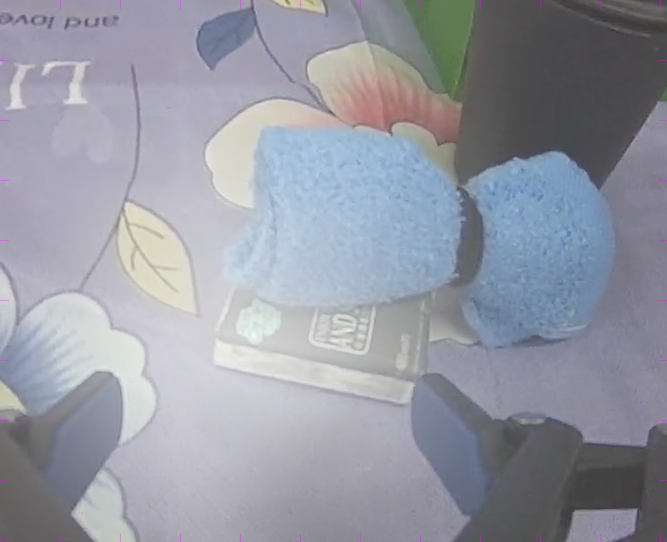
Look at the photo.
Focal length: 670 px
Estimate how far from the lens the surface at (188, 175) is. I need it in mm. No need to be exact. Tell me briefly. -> It's about 259mm away.
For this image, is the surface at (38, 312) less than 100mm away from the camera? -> Nope.
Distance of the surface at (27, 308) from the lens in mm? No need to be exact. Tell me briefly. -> Close to 211mm.
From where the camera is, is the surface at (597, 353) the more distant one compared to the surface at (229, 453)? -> Yep.
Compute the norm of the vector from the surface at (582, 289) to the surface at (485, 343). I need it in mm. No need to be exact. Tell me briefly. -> Estimated: 37mm.
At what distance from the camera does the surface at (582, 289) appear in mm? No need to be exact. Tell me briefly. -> That's 206mm.
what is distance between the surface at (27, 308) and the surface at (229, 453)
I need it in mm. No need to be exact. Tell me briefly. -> About 88mm.
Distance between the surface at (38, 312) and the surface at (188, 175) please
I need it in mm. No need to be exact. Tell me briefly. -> Roughly 83mm in a straight line.
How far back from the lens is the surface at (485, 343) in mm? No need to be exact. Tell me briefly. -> Estimated at 220mm.
